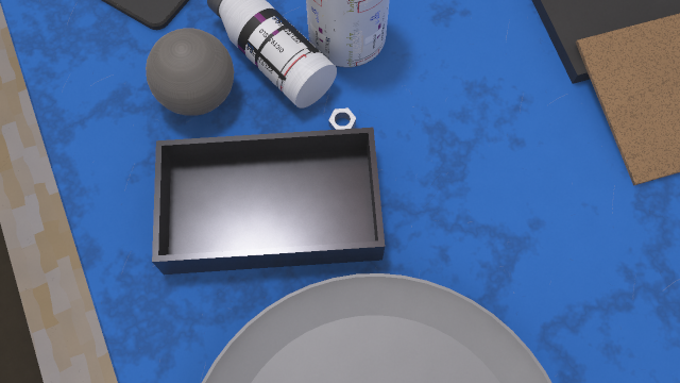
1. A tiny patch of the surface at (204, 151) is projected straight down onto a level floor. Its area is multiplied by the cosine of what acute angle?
Approx. 90°.
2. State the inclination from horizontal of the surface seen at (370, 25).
Approx. 90°.
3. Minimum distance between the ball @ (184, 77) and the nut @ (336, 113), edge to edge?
Approx. 81 millimeters.
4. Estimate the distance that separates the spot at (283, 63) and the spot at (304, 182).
Approx. 94 millimeters.
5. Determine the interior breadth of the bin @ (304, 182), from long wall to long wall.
Approx. 86 millimeters.
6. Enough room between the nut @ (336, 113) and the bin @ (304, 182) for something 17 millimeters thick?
Nope.
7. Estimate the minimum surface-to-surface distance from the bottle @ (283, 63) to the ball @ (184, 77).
Approx. 14 millimeters.
